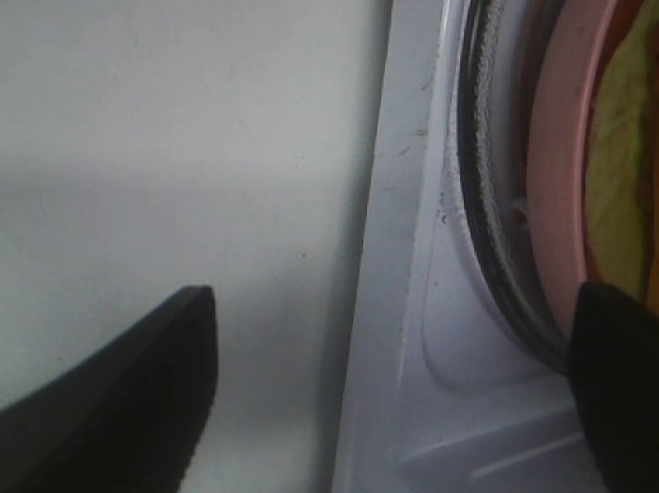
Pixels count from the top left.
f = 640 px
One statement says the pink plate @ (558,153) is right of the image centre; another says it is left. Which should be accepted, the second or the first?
the first

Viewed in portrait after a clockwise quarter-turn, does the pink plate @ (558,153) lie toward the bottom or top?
bottom

